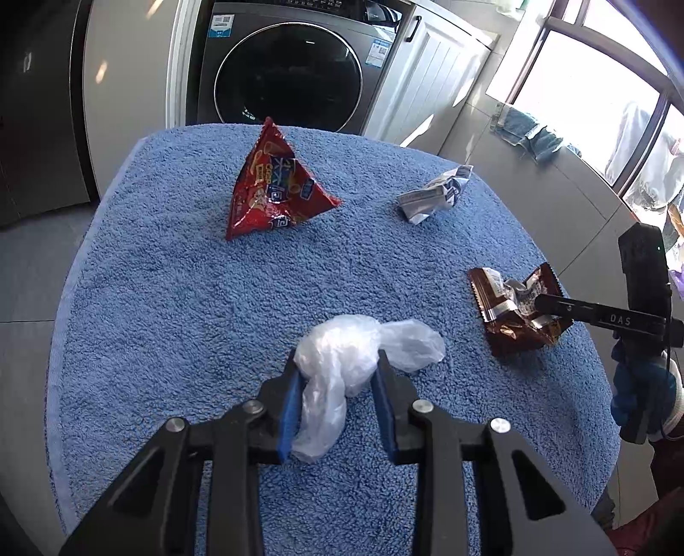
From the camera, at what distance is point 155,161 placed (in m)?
0.209

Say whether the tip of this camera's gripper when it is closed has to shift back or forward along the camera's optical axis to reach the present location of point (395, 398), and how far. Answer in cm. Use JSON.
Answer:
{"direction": "back", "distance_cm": 4.8}

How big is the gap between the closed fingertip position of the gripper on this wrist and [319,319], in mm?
35

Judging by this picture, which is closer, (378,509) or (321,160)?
(378,509)

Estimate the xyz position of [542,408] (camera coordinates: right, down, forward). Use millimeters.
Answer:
(181, 107, 163)

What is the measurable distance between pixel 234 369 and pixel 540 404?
245mm

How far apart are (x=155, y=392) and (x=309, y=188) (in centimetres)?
16.3

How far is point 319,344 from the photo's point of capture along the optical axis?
10.6 centimetres

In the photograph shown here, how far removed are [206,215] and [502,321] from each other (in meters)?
0.255

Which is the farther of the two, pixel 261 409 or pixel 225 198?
pixel 225 198

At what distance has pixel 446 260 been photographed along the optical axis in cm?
23.5

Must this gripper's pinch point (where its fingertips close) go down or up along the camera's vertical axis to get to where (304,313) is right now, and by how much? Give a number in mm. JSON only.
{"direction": "up", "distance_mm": 19}

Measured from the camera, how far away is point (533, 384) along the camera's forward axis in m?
0.177

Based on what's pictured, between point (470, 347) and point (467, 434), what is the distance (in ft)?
0.419

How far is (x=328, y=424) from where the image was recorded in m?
0.096

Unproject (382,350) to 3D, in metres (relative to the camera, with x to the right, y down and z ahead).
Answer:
(0.020, 0.028, 0.116)

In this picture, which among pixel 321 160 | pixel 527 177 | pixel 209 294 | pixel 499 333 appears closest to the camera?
pixel 209 294

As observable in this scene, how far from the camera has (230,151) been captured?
0.249 metres

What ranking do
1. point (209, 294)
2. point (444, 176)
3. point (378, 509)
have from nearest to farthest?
1. point (378, 509)
2. point (209, 294)
3. point (444, 176)

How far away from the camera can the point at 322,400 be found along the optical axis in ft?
0.313

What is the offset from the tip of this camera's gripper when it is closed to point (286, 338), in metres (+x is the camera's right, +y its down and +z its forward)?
(-0.029, -0.006, 0.016)

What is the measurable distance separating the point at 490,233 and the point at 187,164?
1.237ft

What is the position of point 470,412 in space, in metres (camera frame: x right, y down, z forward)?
(0.089, 0.083, 0.146)

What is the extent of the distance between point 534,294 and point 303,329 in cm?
22.8

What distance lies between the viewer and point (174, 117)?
0.595 meters

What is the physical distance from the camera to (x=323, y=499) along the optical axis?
96 millimetres

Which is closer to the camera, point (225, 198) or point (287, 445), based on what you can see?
point (287, 445)
